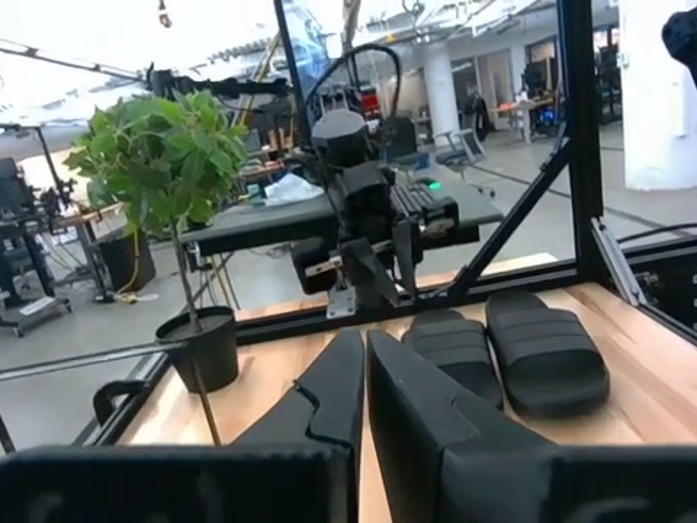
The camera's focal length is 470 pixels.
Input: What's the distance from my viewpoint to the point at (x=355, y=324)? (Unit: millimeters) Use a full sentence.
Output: The point at (x=355, y=324) appears at a camera distance of 773 mm.
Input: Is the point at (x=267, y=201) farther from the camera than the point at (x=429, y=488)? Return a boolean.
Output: True
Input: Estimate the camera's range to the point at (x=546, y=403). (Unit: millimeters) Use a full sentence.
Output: The estimated depth of the point at (x=546, y=403) from the camera is 470 mm.
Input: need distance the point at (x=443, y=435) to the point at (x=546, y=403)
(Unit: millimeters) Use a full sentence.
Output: The distance from the point at (x=443, y=435) to the point at (x=546, y=403) is 462 mm.
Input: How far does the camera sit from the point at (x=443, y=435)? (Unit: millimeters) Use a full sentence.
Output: Relative to the camera, the point at (x=443, y=435) sits at a depth of 61 mm.
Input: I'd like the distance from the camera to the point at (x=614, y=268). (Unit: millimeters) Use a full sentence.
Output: The point at (x=614, y=268) is at a depth of 687 mm.
